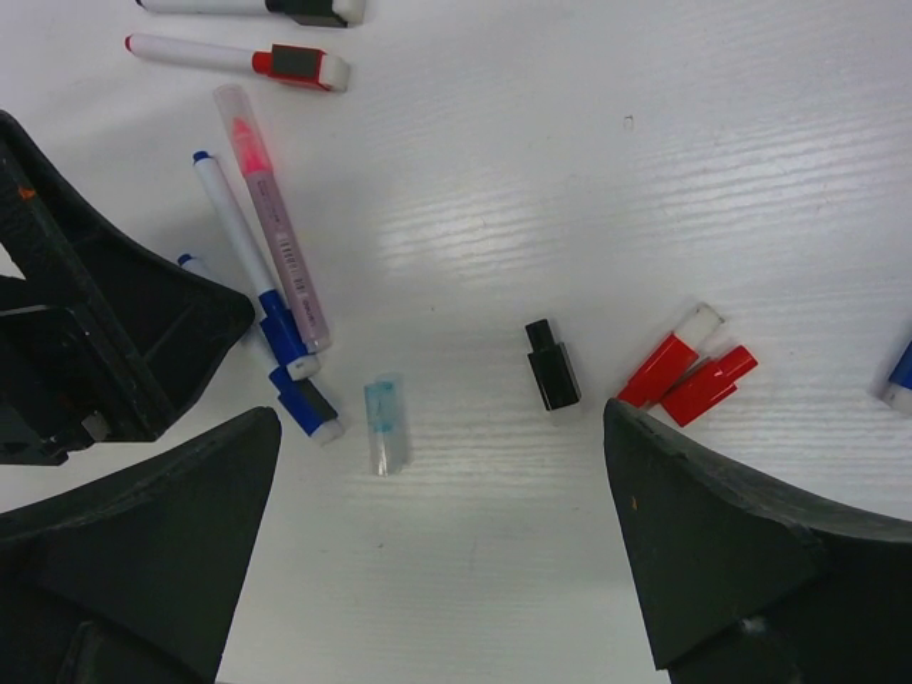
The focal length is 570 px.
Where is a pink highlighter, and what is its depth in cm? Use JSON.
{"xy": [232, 100], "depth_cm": 24.0}
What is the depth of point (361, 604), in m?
0.258
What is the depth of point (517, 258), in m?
0.216
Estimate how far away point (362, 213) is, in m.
0.234
